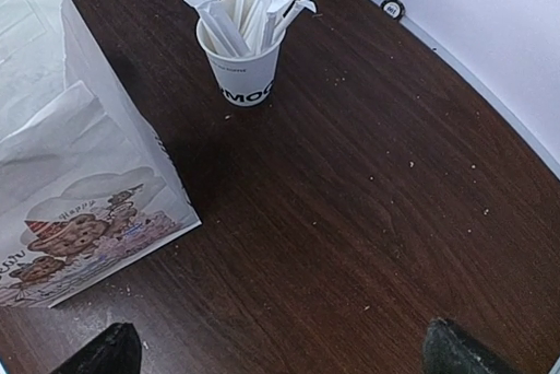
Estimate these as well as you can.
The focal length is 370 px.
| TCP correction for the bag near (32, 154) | left by 113 mm and up by 27 mm |
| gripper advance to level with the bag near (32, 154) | 69 mm |
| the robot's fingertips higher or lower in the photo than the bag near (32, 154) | lower |
